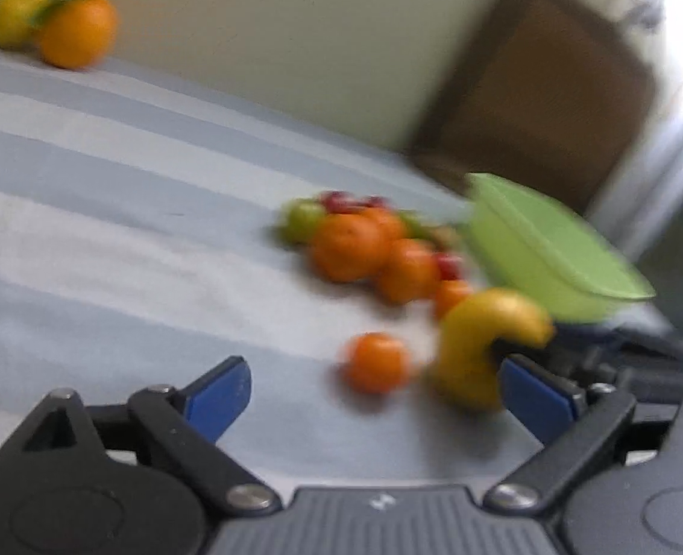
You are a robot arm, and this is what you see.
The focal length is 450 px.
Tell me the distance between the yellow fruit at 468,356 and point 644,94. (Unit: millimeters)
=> Approximately 592 mm.
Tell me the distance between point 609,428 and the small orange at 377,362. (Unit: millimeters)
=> Approximately 138 mm.
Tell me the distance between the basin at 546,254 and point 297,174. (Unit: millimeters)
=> Approximately 211 mm.
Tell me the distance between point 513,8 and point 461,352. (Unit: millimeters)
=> Approximately 420 mm.
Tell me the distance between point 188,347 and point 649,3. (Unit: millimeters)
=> Approximately 610 mm.
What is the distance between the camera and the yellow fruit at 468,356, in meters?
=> Its depth is about 0.221 m.
